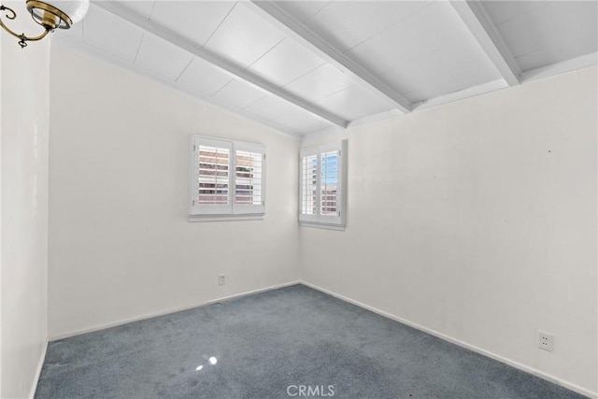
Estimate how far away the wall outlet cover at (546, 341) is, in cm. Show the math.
Edge pixels: (546, 332), (546, 350)
Real span ≈ 12.6 cm
Apparent span = 350 − 332 = 18 px
Focal length ≈ 290 px
Depth = focal length × real span / apparent span = 290 × 12.6 / 18 = 203.0 cm
